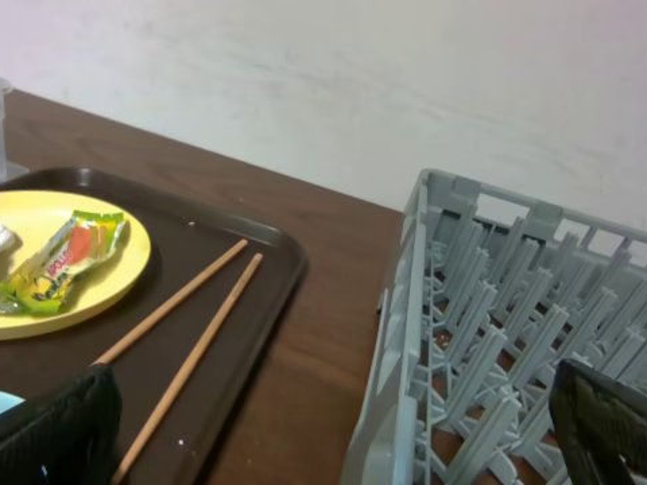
Prompt: Which way is the green-and-orange snack wrapper, left or right of the gripper jaws?
Options: left | right
Response: left

Prompt: How far forward must the end effector still travel before its fingertips draw level with the green-and-orange snack wrapper?
Options: 2.5 inches | 4.5 inches | 8.0 inches
Response: 8.0 inches

